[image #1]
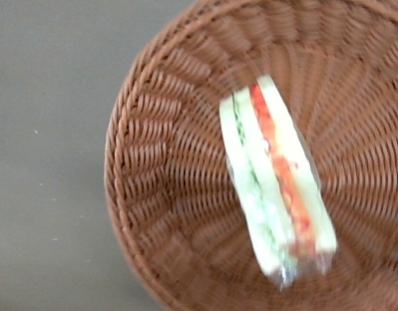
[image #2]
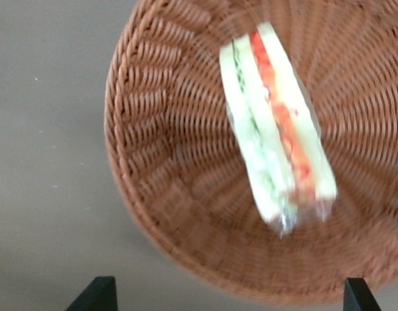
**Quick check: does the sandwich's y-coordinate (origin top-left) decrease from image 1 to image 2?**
yes

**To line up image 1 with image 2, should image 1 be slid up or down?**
up

